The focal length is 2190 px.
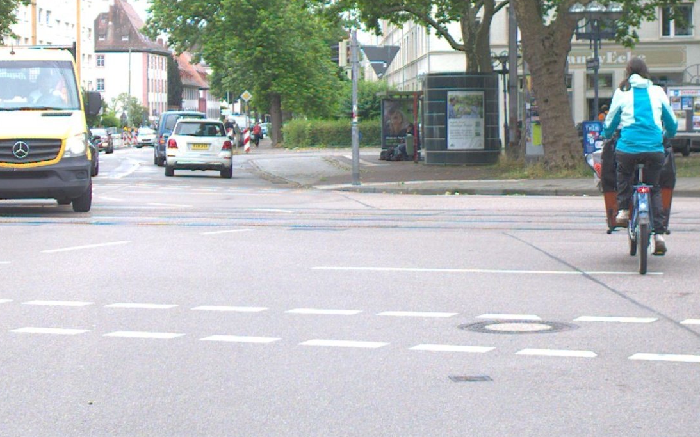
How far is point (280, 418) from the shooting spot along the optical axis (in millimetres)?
10831

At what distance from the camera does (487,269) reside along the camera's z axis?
19.4 metres

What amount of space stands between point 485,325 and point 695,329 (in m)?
1.40

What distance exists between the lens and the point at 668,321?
15.1m

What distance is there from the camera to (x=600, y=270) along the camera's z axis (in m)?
19.3

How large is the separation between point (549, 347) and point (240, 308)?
10.8ft

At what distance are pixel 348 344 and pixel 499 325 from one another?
1533 mm

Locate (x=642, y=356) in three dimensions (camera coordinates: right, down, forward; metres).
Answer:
(1.74, 0.82, 13.23)

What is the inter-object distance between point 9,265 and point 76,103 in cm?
933

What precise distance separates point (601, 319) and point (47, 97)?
17.7 metres

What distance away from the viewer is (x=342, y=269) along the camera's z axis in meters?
19.6

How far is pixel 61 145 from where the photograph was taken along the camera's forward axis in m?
28.9

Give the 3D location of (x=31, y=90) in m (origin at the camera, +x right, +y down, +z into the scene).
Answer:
(-4.60, -1.84, 31.55)

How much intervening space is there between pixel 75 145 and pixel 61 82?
1873 mm

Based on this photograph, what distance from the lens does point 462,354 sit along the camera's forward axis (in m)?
13.4

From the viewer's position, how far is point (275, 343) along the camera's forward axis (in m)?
13.9

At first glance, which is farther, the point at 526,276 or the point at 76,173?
the point at 76,173

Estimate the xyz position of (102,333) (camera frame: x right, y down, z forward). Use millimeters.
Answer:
(-1639, 762, 14541)

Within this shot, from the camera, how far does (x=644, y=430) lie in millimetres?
10513
